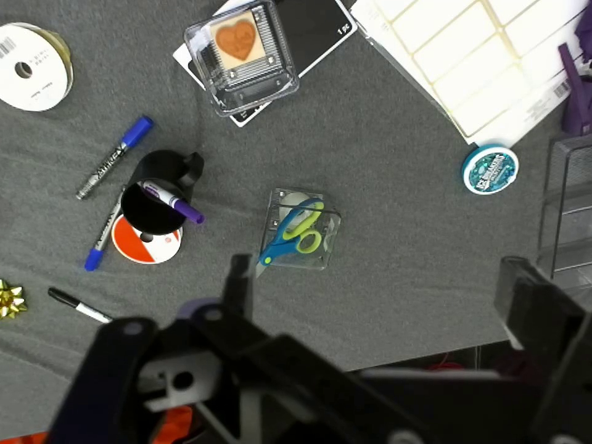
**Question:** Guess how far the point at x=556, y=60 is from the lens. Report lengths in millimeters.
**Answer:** 615

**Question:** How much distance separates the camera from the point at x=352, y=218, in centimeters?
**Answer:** 71.8

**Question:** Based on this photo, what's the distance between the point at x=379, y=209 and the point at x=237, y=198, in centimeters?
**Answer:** 22.3

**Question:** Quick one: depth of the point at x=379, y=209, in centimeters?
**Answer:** 71.3

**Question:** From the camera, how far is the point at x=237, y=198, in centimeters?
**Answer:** 67.8

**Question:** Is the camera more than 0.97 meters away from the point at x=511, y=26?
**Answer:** no

